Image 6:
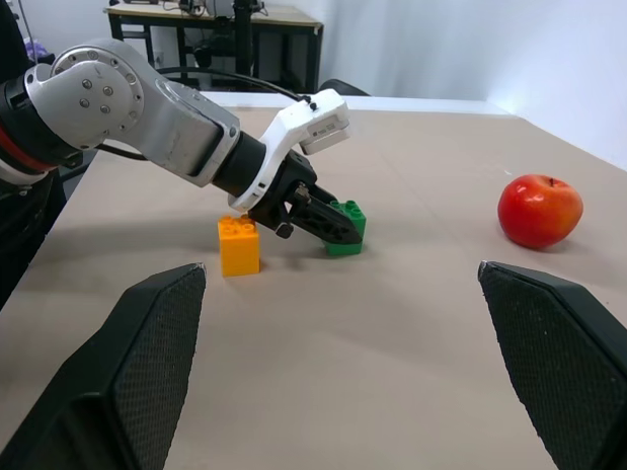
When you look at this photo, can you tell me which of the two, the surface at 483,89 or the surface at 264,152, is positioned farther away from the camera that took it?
The surface at 483,89 sits farther back.
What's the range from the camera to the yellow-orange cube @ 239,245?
The yellow-orange cube @ 239,245 sits about 31.5 cm away.
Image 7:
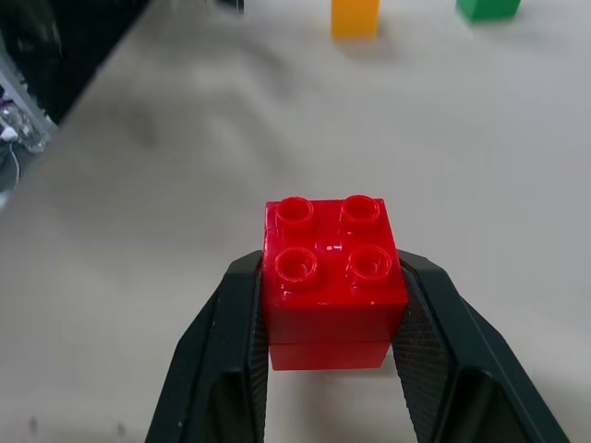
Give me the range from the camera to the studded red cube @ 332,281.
It's roughly 7.7 cm from the lens.
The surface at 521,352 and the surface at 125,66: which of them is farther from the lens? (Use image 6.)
Farther: the surface at 125,66
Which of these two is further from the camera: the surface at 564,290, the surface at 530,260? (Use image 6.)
The farther one is the surface at 530,260.
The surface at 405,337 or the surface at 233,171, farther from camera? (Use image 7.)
Farther: the surface at 233,171
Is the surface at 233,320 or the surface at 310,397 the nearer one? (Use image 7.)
Closer: the surface at 233,320
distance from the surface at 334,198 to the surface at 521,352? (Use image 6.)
Best guess: 28.6 cm.
